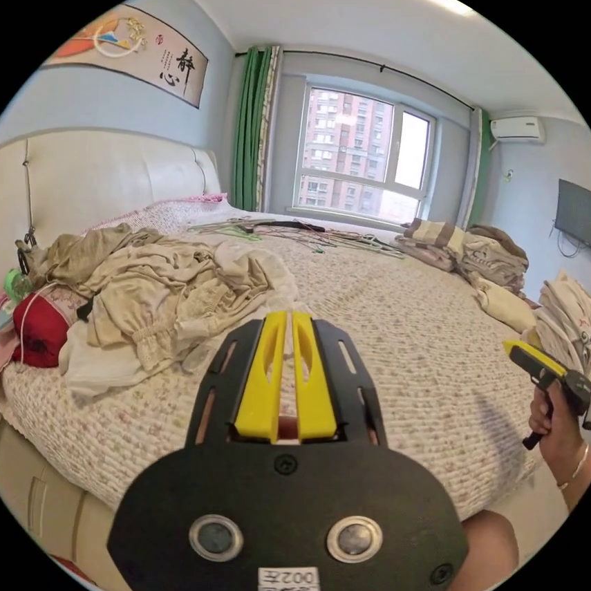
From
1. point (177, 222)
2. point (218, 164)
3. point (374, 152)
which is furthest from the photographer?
point (374, 152)

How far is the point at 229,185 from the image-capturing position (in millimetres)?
2004

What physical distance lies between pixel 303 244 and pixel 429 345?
67.3 centimetres

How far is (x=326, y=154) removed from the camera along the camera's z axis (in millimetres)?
2114

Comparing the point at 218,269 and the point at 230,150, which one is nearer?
the point at 218,269

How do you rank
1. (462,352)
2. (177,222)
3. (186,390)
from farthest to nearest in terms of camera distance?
(177,222)
(462,352)
(186,390)

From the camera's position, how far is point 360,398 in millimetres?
68

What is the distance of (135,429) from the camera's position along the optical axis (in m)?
0.130

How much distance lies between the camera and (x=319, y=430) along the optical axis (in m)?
0.057

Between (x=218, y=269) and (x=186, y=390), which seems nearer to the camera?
(x=186, y=390)

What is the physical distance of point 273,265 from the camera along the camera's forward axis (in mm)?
410

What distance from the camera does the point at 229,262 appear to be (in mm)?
321

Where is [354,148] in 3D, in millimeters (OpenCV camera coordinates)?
(757, -1889, 2065)

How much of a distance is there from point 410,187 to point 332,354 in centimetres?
306.3

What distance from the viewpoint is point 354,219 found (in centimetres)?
226.9

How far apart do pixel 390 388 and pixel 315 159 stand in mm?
2659

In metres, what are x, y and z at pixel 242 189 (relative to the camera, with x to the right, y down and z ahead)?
(-0.602, -1.225, 2.038)

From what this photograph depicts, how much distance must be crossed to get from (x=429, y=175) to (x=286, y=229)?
2.540 metres

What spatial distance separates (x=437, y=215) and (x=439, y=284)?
2.368m

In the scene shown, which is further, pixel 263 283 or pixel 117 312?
pixel 263 283

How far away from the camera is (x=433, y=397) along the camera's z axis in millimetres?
215

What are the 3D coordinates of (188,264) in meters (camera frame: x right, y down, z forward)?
(-0.215, -0.066, 0.358)

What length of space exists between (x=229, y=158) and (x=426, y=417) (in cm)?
257.4
